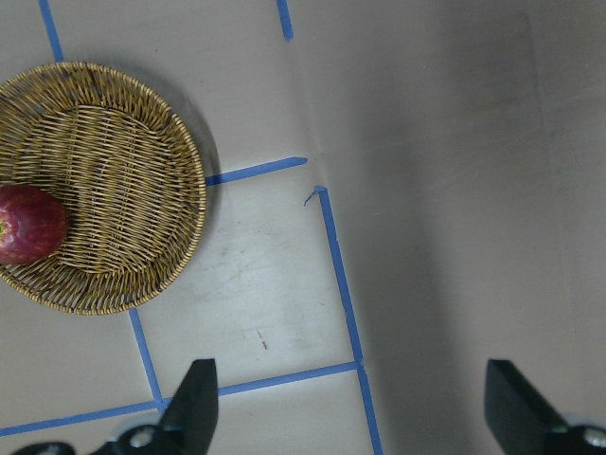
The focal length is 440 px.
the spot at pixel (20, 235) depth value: 0.400 m.
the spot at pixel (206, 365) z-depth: 0.141 m.
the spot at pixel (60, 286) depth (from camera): 0.457 m.
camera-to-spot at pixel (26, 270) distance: 0.451 m.
